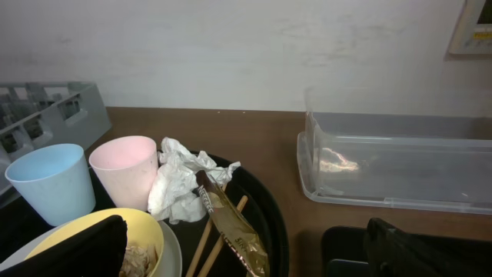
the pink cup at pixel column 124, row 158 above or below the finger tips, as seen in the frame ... Above.
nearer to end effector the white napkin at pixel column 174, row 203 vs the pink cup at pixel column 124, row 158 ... The white napkin.
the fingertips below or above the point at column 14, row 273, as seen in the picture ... Above.
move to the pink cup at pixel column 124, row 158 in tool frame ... Left by 162 mm, down by 94 mm, forward by 219 mm.
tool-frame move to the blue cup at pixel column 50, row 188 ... Left by 213 mm, down by 92 mm, forward by 150 mm.
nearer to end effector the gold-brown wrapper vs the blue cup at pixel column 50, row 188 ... The gold-brown wrapper.
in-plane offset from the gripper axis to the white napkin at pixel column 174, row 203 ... Left by 88 mm, down by 134 mm.
